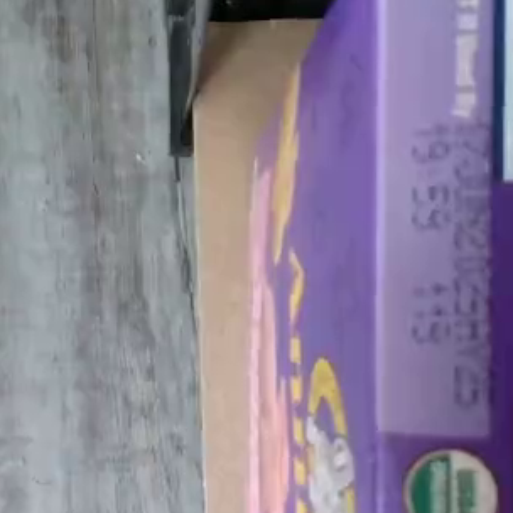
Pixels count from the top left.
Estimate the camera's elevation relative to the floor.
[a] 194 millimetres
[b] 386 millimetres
b
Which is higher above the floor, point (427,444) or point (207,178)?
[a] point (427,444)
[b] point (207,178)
a
